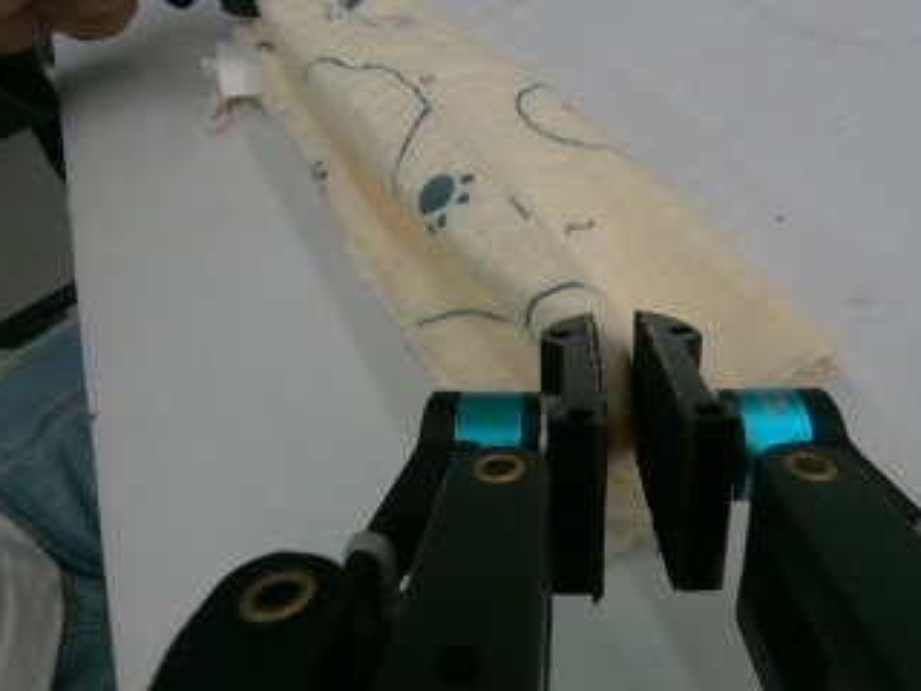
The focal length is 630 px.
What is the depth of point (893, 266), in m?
0.15
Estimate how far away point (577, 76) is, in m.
0.23
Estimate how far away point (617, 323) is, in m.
0.12
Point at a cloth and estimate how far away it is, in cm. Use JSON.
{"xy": [513, 228], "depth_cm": 15.3}
